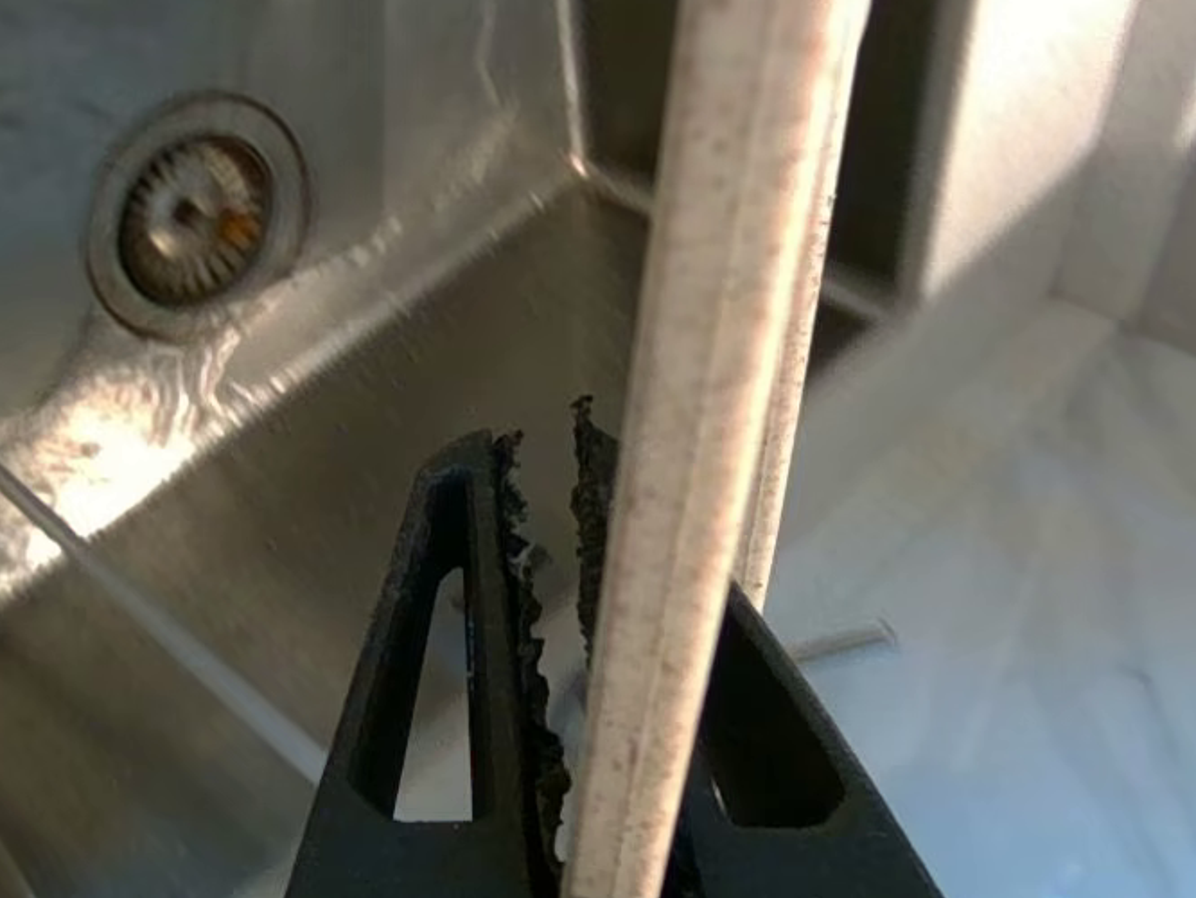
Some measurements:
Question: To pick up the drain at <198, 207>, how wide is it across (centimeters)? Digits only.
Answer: 11.2

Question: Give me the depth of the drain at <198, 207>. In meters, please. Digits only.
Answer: 0.518

